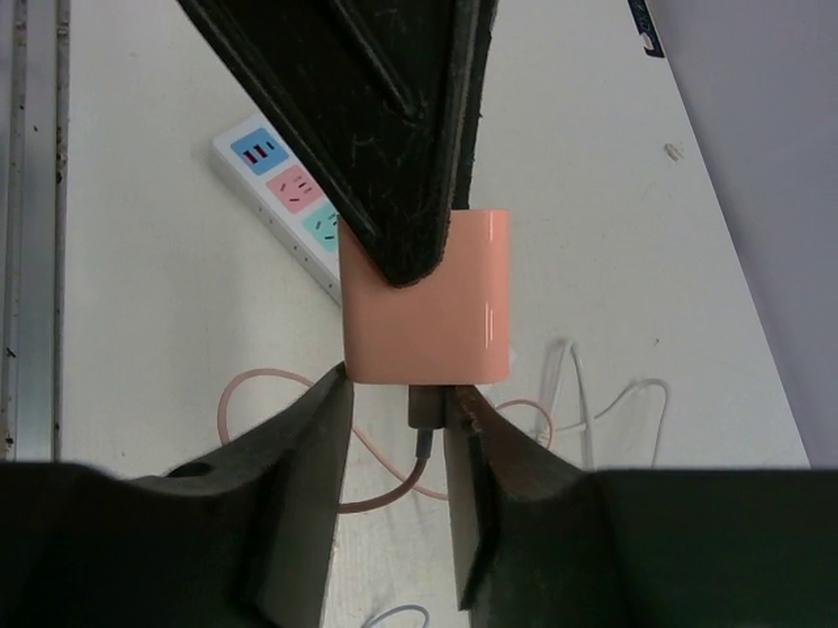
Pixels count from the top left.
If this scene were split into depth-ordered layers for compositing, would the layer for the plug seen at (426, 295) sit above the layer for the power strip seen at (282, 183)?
yes
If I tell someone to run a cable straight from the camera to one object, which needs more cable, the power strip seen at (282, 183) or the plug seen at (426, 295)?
the power strip
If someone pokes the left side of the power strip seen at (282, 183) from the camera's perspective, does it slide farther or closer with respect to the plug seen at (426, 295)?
closer
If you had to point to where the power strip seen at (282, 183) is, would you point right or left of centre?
left
